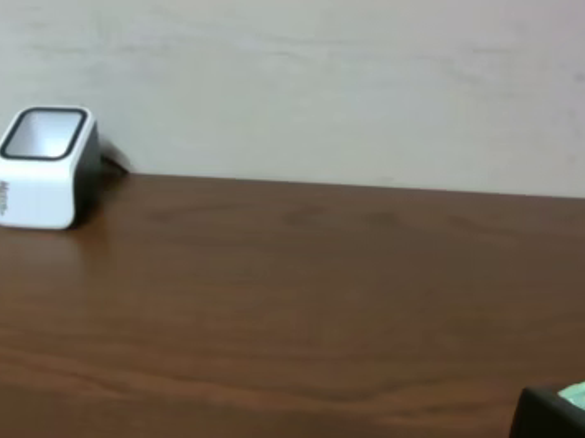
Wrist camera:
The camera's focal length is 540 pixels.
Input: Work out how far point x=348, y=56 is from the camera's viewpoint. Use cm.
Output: roughly 56.1 cm
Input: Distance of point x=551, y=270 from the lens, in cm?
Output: roughly 48.9 cm
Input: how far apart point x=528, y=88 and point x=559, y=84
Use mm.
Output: roughly 30 mm
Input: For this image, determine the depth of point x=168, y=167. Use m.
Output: roughly 0.611 m
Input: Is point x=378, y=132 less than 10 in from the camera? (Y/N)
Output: N
